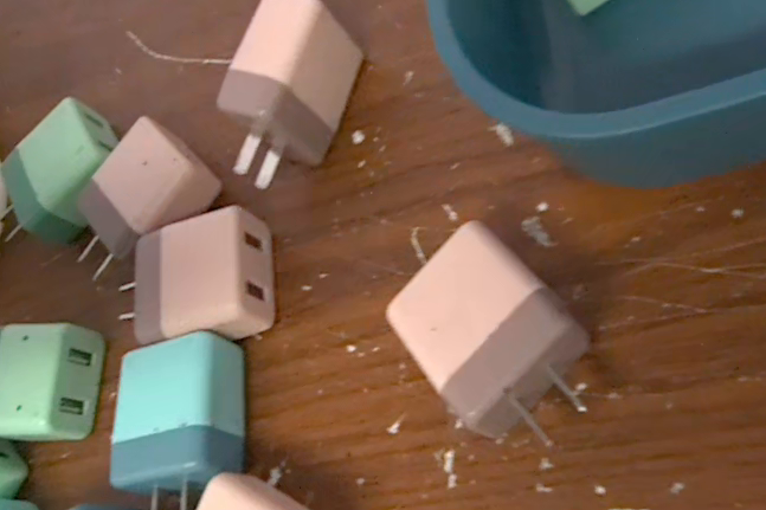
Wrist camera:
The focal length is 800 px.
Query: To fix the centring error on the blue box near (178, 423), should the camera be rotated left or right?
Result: Left.
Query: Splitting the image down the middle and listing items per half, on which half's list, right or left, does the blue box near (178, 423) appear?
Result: Left.
